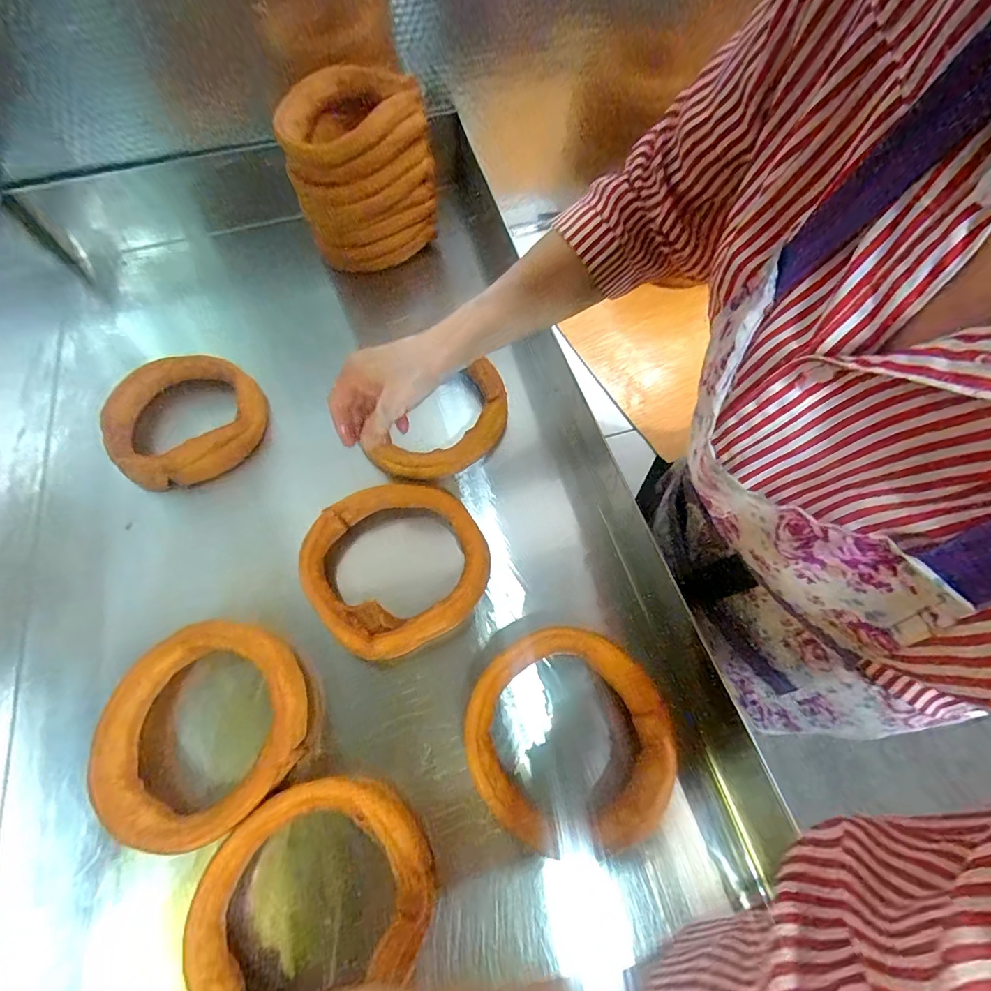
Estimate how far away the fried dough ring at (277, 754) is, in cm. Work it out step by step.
Opposite edges: (198, 622), (198, 849)
True size ≈ 19.7 cm
Size in pixels = 849 − 622 = 227 px
Focal length ≈ 450 px
Depth = focal length × true size / size in pixels = 450 × 19.7 / 227 = 39.1 cm
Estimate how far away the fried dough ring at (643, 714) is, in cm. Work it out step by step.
Opposite edges: (548, 627), (546, 853)
True size ≈ 19.4 cm
Size in pixels = √((548 − 546)² + (853 − 627)²) = 226 px
Depth = focal length × true size / size in pixels = 450 × 19.4 / 226 = 38.6 cm
